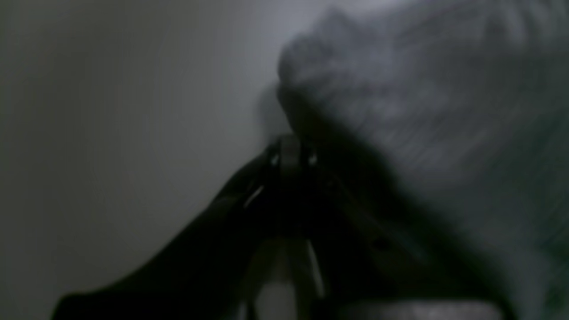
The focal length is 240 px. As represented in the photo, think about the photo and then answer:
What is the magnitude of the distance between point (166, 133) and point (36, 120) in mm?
76

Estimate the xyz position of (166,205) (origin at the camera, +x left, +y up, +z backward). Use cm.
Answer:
(6.6, -2.3, -12.9)

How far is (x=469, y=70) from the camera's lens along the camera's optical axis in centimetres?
13.0

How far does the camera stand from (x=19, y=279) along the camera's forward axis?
0.407ft

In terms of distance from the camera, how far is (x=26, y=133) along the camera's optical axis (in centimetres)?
13.3

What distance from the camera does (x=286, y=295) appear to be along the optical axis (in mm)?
124

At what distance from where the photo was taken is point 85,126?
0.439 ft

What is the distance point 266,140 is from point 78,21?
13.4 cm

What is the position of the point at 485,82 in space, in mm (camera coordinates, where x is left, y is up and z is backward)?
(-105, 43, -129)

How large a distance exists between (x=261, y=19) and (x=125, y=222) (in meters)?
0.136

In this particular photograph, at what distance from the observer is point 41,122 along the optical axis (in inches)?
5.27

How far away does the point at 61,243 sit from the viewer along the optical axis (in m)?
0.126

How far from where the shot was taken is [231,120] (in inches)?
5.26

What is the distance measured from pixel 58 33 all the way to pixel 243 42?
0.363 feet

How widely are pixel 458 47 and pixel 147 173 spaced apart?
183mm

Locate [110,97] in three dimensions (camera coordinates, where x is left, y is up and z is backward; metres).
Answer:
(0.101, 0.037, -0.135)

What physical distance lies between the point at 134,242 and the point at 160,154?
1.92 inches

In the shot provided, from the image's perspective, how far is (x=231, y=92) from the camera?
135 millimetres
